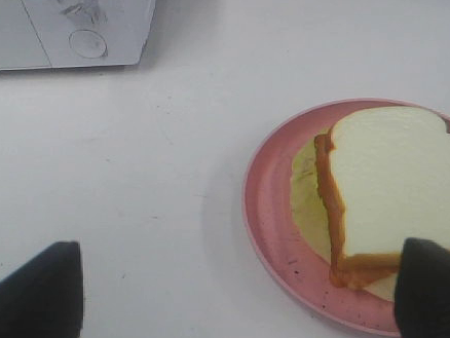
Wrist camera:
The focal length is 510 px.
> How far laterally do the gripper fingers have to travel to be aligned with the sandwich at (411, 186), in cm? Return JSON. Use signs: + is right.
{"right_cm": 13}
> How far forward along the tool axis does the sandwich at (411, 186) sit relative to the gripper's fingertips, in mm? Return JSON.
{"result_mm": 226}
